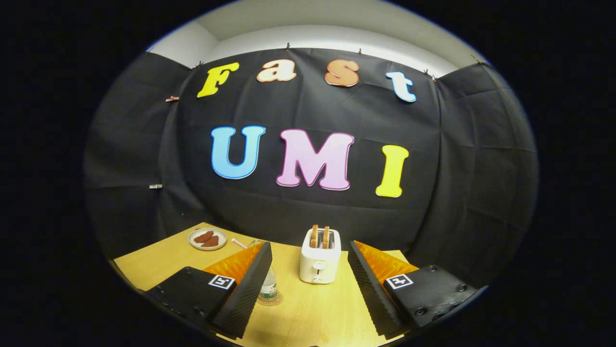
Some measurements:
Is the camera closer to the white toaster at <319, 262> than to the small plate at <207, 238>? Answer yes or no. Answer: yes
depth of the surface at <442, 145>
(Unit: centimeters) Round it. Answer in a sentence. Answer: The distance from the camera to the surface at <442, 145> is 70 cm.
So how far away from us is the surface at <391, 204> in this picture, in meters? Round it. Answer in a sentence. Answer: From the viewpoint of this photo, the surface at <391, 204> is 0.75 m away.
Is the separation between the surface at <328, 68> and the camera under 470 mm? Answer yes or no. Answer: no
